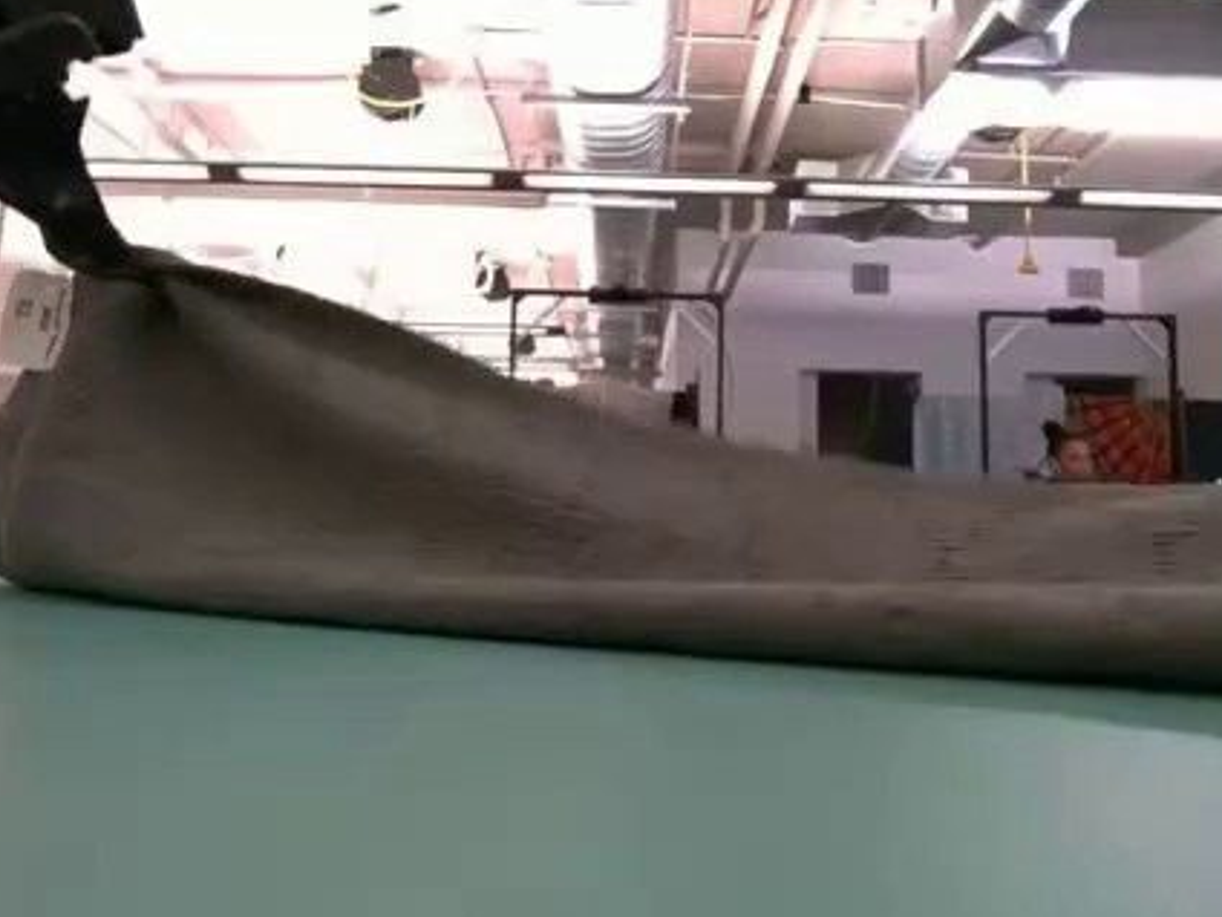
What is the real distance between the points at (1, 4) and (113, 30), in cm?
5.2
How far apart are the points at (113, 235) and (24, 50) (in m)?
0.116
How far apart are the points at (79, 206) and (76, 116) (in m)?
0.042
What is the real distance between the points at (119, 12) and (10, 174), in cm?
9.6
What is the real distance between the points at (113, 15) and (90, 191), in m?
0.085
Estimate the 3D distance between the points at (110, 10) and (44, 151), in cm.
7.6
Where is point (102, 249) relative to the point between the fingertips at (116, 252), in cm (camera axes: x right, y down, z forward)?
-0.2, 0.0, -0.9
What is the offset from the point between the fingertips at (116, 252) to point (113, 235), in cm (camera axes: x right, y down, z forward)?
0.2, -0.7, -0.7
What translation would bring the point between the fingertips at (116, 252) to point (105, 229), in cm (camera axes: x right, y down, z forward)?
0.0, -1.0, -1.1
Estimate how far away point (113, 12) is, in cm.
45.7
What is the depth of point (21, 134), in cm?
42.5
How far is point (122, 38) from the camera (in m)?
0.486
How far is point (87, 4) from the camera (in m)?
0.449
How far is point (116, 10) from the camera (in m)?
0.458
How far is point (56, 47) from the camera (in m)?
0.384
